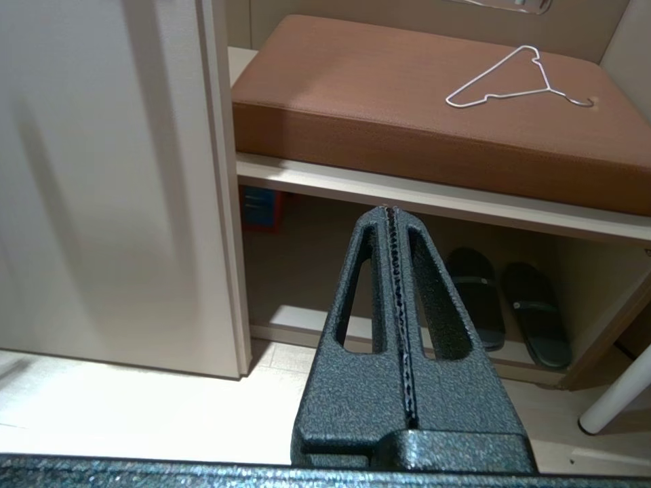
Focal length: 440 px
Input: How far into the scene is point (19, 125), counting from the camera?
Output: Around 54.1 cm.
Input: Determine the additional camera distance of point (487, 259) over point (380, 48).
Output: Around 23.8 cm deeper.
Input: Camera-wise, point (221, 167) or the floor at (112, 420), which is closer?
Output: Point (221, 167) is closer to the camera.
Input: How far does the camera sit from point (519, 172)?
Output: I'd say 64.7 cm.
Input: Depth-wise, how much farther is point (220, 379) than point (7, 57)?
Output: Looks like 39.3 cm.
